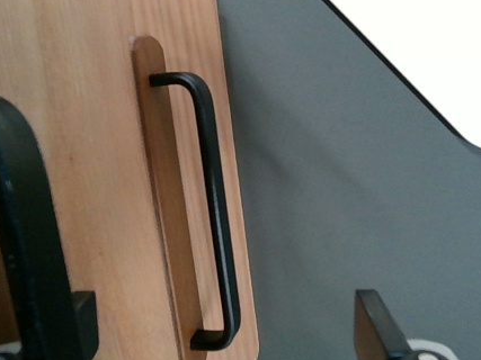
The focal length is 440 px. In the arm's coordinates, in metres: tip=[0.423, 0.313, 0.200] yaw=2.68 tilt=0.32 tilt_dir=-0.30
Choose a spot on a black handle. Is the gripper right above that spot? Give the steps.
Black handle: pixel (205, 340)
Spot straight below the gripper: (320, 167)
Error right in the picture ~ -0.047 m
Error up in the picture ~ -0.080 m
Picture right, in the arm's axes = (cos(yaw), sin(yaw)) = (cos(2.68), sin(2.68)) = (-0.895, 0.445)
Picture up, in the arm's axes = (-sin(yaw), cos(yaw)) = (-0.445, -0.895)
Move = error right * picture right + error up * picture up = -0.047 * (-0.895, 0.445) + (-0.080) * (-0.445, -0.895) = (0.078, 0.051) m
Goal = tip + move = (0.423, 0.313) + (0.078, 0.051) = (0.501, 0.364) m
Length of the move = sqrt(0.078**2 + 0.051**2) = 0.093 m
Lined up (within 0.02 m)? 0.093 >= 0.02, so no
